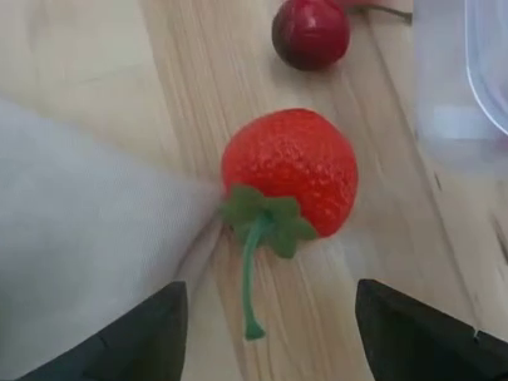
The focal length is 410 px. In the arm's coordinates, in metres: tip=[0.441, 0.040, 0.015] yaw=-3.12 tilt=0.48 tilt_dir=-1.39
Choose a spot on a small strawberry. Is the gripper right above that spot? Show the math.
Small strawberry: at (290, 172)
Spot straight below the gripper: (273, 289)
Gap right in the picture ≈ 0.005 m
Gap up in the picture ≈ 0.032 m
Picture right, in the arm's axes = (cos(yaw), sin(yaw)) = (cos(-3.12), sin(-3.12)) = (-1.000, -0.022)
Picture up, in the arm's axes = (-sin(yaw), cos(yaw)) = (0.022, -1.000)
Move = gap right · picture right + gap up · picture up = 0.005 · (-1.000, -0.022) + 0.032 · (0.022, -1.000) = (-0.004, -0.032) m
New position = tip + move = (0.441, 0.040) + (-0.004, -0.032) = (0.437, 0.008) m
Length of the move = √((-0.004)² + (-0.032)²) = 0.032 m
Lined up (within 0.02 m)? 0.032 ≥ 0.02, so no
